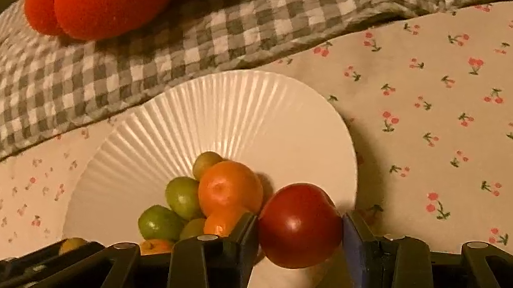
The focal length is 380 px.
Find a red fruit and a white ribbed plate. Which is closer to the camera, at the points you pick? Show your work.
Red fruit: pixel (298, 224), depth ≈ 13.3 cm
White ribbed plate: pixel (264, 120), depth ≈ 27.1 cm
Depths: 13.3 < 27.1
Closer to the camera: red fruit
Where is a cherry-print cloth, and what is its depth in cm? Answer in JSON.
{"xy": [486, 127], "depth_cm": 24.5}
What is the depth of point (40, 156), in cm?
36.5
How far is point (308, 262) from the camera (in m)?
0.134
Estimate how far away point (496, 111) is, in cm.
24.9
